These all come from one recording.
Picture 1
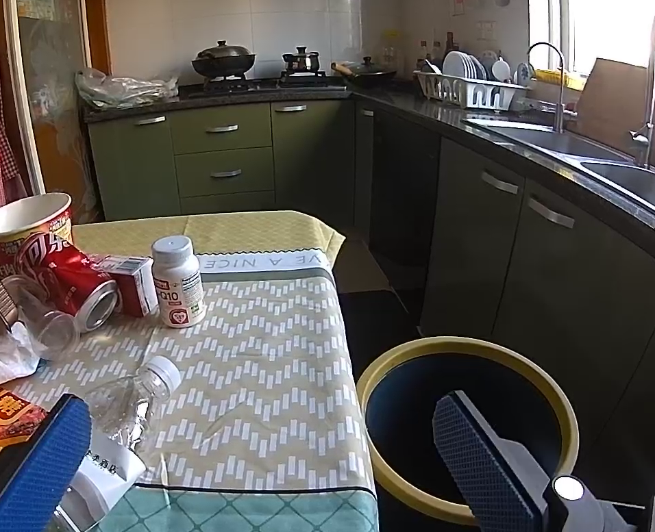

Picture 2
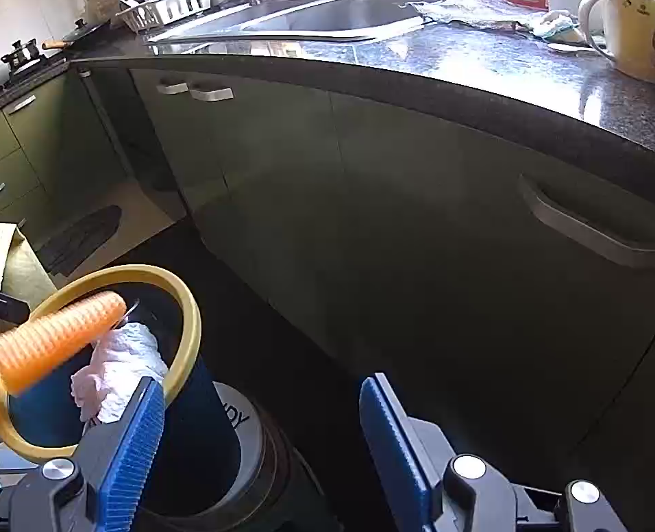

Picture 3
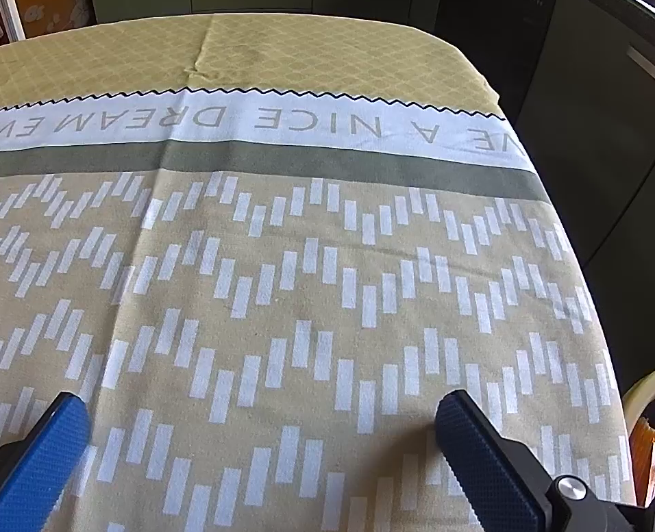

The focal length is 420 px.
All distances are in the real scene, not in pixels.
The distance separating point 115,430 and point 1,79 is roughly 29.5 centimeters.
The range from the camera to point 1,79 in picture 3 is 22.7 centimeters.
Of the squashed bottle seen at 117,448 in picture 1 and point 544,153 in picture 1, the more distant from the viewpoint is point 544,153 in picture 1.
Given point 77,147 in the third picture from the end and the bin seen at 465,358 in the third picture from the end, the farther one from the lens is point 77,147 in the third picture from the end.
